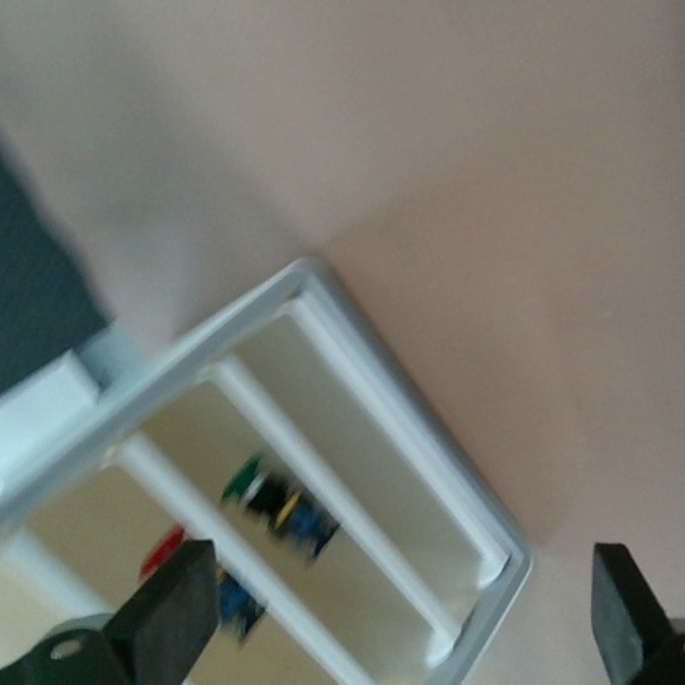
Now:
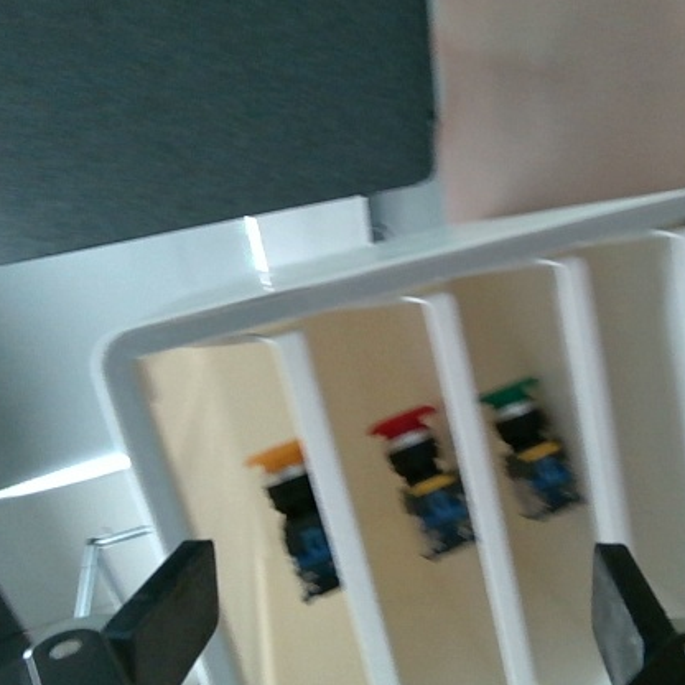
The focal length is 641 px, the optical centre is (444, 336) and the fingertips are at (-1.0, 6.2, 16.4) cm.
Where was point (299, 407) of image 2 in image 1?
[58, 593]
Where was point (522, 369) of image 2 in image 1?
[245, 452]
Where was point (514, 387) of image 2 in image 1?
[245, 470]
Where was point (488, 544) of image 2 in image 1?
[278, 605]
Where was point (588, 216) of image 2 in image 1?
[224, 321]
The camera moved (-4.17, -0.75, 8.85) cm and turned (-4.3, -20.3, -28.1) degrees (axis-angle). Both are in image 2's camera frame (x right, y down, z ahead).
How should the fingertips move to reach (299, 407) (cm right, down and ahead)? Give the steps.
In image 1: (58, 593)
Lens distortion: too large to triangulate
Depth by eye ≈ 26.4 cm
Right of the camera = (x - centre x) * depth / focal length = (299 - 444) * 26.4 / 641 = -6.0 cm
Down from the camera = (y - centre y) * depth / focal length = (407 - 336) * 26.4 / 641 = 2.9 cm
Offset = (right, down, depth) - fingertips = (-6.0, 2.9, 26.4) - (-1.0, 6.2, 16.4) = (-5.0, -3.3, 10.0) cm
Between the fingers? no
